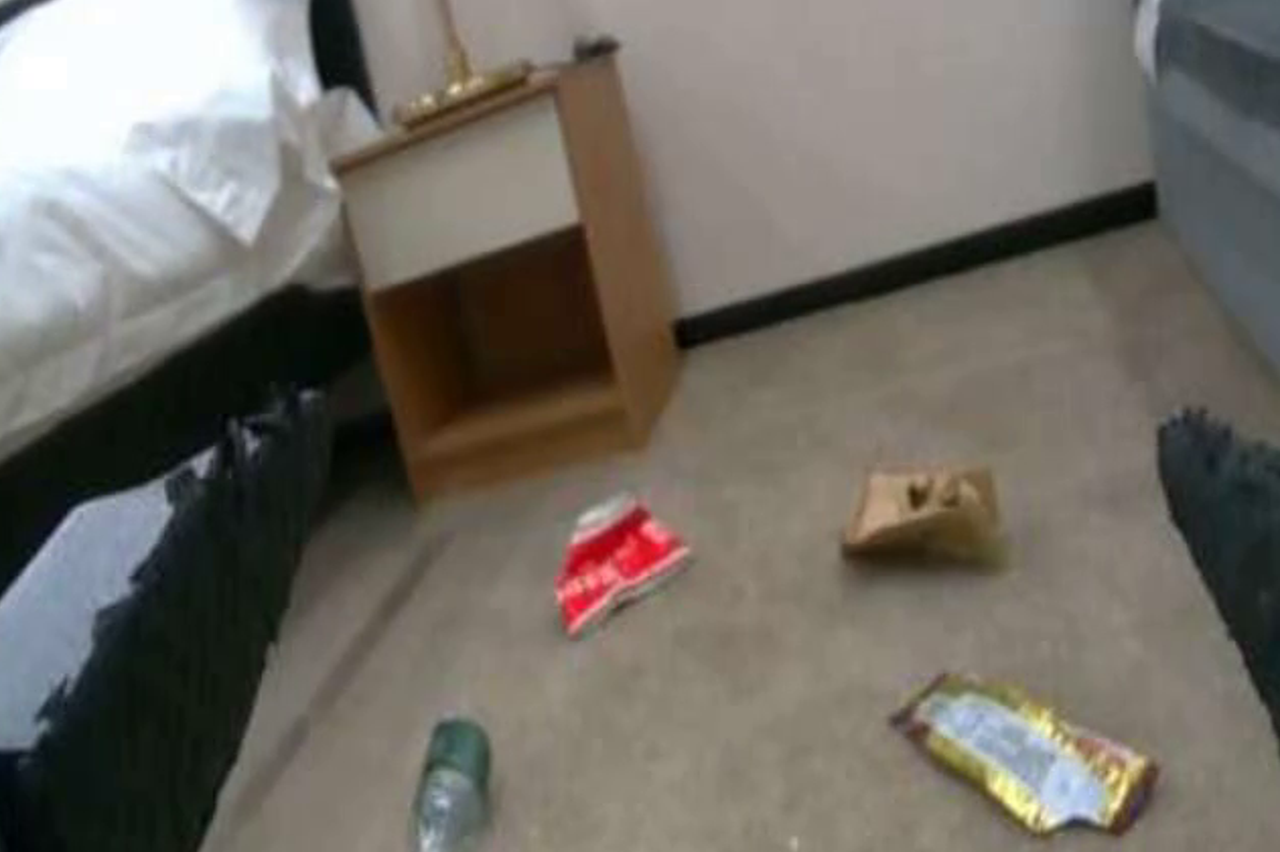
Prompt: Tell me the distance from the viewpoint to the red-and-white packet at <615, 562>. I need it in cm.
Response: Approximately 115.3cm.

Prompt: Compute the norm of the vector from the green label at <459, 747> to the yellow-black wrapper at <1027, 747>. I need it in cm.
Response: Approximately 47.2cm.

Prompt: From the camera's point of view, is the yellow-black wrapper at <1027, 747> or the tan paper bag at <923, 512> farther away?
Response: The tan paper bag.

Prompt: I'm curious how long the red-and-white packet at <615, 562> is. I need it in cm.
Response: Approximately 14.3cm.

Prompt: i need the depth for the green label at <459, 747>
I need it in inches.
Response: Approximately 34.2in.

